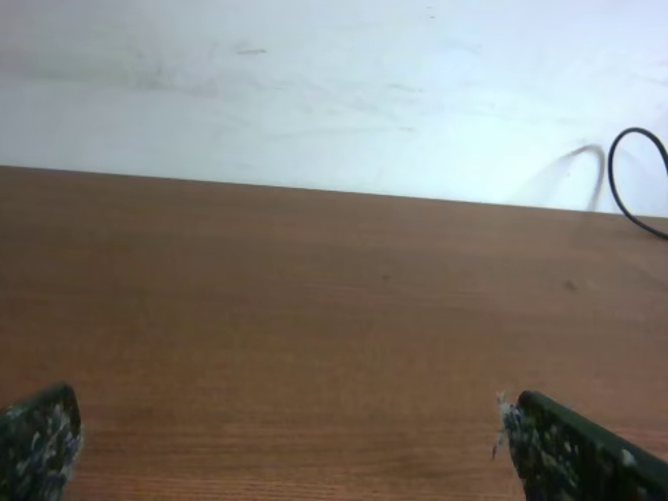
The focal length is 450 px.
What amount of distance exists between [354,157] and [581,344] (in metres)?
0.351

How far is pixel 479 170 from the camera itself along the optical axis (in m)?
0.637

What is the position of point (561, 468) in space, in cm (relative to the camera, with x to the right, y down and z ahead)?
(4.0, 3.9, 8.3)

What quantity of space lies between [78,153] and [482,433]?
22.90 inches

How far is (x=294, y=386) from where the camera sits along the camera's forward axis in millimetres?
320

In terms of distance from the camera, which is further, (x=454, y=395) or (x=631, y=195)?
(x=631, y=195)

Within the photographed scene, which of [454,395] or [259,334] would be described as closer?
[454,395]

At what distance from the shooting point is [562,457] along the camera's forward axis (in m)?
0.082

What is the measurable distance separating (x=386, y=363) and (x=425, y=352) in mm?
37

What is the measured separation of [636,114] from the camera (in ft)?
2.011

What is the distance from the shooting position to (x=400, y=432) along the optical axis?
0.298 metres

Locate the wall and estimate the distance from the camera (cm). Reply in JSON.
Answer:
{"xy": [274, 84], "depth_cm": 56.2}

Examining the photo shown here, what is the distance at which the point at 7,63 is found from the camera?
52.5 centimetres

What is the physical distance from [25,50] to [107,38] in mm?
104

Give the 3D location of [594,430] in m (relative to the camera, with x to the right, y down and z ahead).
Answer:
(0.043, 0.030, 0.077)

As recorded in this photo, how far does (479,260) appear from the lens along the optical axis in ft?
1.683

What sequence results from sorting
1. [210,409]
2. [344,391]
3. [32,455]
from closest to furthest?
1. [32,455]
2. [210,409]
3. [344,391]

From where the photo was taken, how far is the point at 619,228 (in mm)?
639
